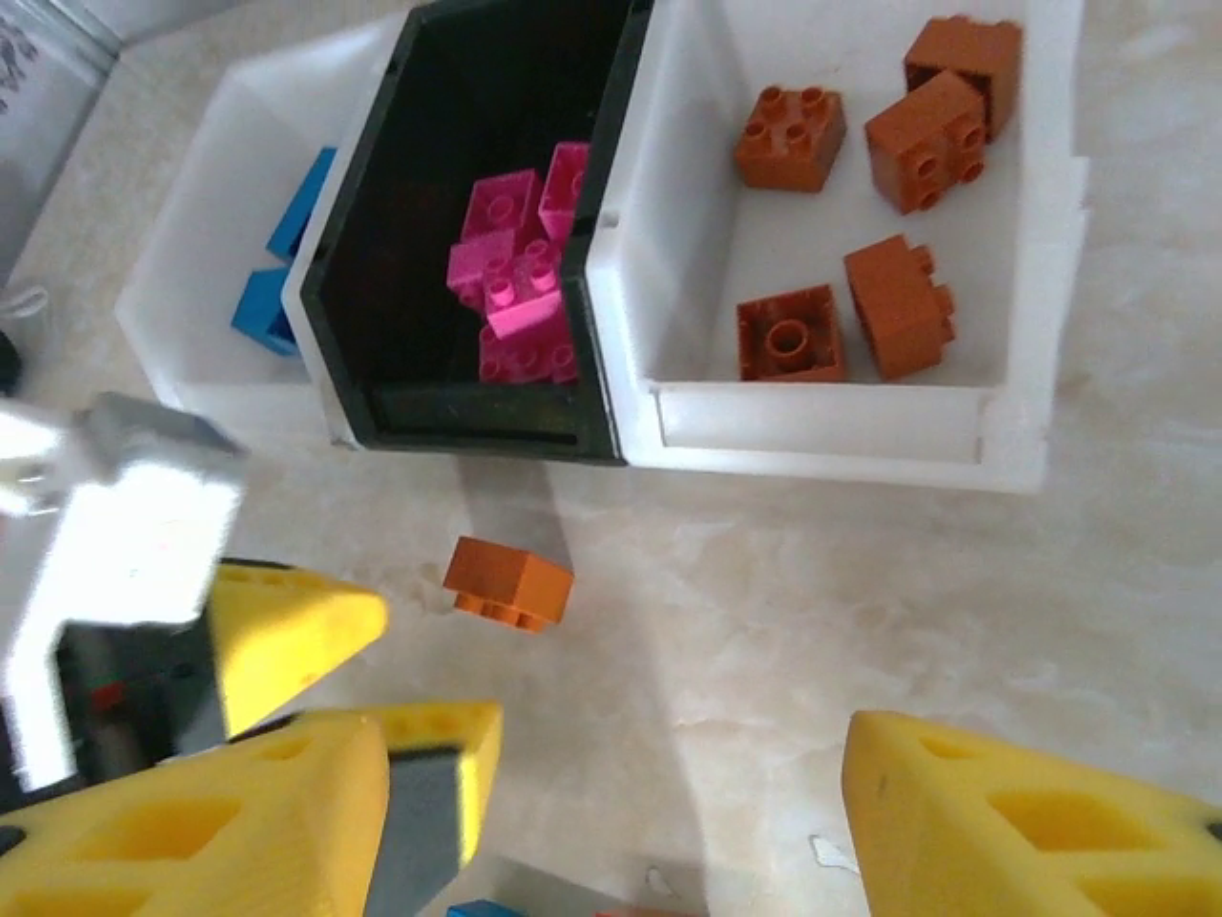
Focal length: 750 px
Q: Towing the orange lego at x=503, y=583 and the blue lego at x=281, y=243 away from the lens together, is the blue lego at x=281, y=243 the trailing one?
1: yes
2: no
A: 2
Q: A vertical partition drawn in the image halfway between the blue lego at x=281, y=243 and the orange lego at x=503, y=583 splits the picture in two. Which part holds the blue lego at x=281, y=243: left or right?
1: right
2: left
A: 2
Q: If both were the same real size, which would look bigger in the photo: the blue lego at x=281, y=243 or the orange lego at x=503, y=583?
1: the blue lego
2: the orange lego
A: 2
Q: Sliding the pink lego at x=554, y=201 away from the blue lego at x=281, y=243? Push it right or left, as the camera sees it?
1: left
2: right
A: 2
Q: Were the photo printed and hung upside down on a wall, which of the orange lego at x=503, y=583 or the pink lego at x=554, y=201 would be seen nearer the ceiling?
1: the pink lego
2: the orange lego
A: 2
